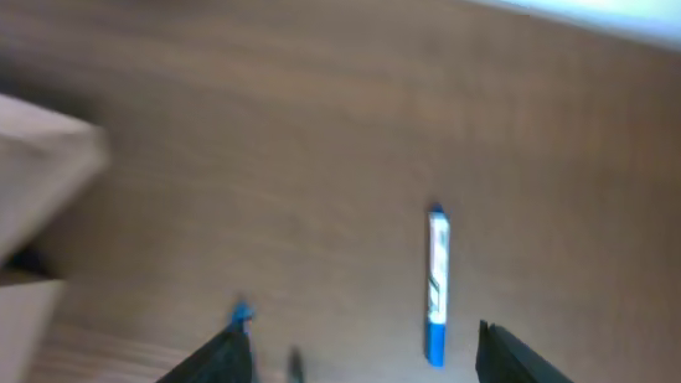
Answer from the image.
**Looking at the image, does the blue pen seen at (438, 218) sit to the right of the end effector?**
yes

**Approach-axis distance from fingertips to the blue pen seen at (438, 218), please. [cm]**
~25.5 centimetres

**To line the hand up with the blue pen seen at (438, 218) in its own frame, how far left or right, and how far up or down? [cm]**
right 6.3 centimetres, down 10.0 centimetres

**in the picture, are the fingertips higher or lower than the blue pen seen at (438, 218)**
lower

